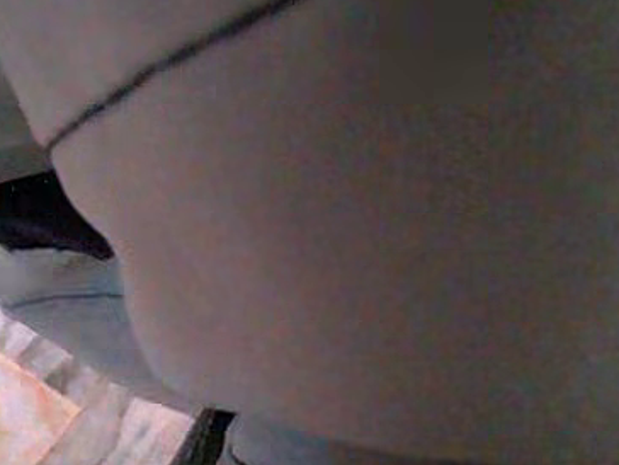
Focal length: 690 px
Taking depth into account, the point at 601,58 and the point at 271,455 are 0.042 m apart.
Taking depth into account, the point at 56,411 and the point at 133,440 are 0.088 m apart.
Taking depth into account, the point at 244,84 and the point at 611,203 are 0.028 m apart.
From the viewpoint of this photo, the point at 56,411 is 0.693 m away.
